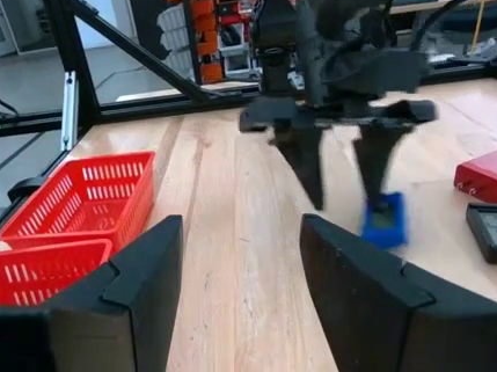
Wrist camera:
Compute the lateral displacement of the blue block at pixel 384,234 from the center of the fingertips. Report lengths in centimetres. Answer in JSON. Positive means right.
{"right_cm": 13.8}
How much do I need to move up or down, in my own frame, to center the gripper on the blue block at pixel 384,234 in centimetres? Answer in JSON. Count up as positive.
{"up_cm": -10.7}
